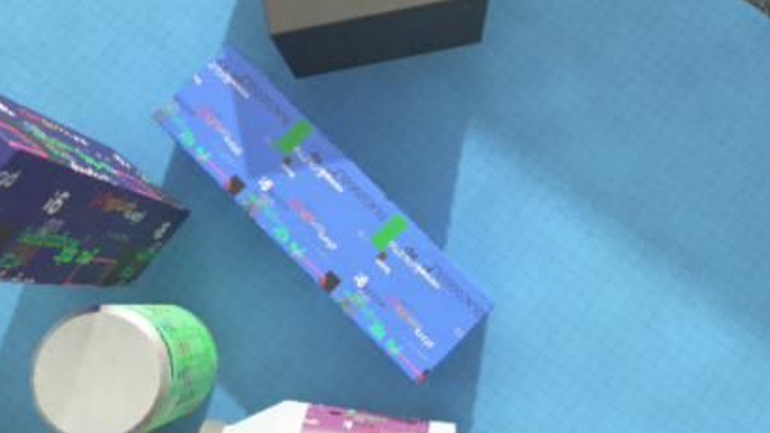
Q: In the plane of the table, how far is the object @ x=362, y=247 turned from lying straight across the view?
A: 45°
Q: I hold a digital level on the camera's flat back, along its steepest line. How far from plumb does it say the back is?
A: 84°
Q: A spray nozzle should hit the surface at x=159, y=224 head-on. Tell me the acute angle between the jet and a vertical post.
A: 90°
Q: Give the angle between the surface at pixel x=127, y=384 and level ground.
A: 0°
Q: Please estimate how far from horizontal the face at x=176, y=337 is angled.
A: 90°
